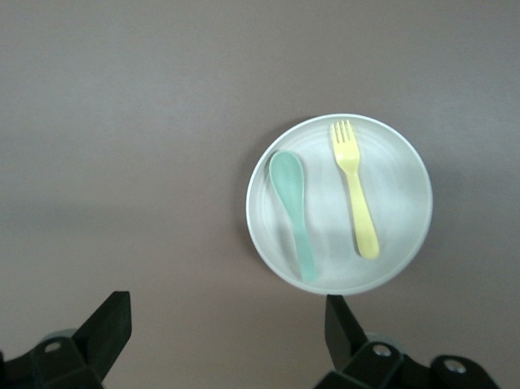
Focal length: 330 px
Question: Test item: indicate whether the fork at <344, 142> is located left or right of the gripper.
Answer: Right

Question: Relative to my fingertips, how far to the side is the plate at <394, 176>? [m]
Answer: 0.172m to the right

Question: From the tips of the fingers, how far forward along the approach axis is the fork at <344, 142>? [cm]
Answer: 20.8cm

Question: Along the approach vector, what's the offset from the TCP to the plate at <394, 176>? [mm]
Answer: 213mm

